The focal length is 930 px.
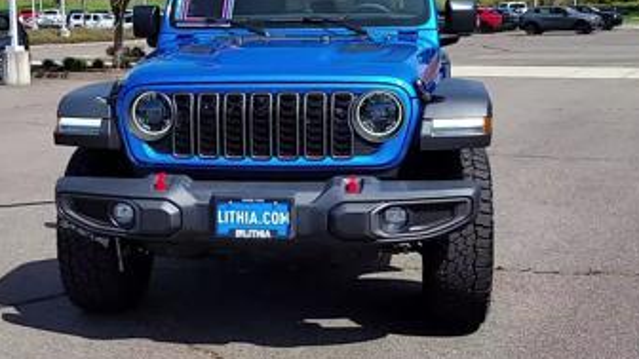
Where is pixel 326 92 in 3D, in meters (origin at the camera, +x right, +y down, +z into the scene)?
(0.03, -0.37, 3.90)

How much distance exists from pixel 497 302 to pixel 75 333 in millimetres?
2156

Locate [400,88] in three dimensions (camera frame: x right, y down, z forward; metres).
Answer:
(0.34, -0.38, 3.92)

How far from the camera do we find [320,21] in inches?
198

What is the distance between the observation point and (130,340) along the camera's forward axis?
14.2 feet

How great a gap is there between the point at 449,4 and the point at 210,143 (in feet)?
6.45

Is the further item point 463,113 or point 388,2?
point 388,2

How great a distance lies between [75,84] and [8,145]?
9.03m

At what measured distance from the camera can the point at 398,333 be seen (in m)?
4.45

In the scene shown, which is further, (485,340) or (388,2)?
(388,2)

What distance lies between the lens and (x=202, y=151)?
3994 millimetres

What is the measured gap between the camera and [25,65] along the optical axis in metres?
19.0

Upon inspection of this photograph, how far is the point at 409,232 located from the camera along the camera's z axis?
3.77 meters

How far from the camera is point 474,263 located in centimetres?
409

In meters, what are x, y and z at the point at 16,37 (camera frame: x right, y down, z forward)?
(-6.36, -2.99, 19.24)

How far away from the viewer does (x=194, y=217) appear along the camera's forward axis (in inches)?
148

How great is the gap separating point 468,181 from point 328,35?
54.5 inches

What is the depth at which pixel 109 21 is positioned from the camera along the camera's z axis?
235ft

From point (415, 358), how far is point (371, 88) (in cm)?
121

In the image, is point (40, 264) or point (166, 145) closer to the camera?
point (166, 145)

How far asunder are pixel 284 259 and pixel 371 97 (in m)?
0.79
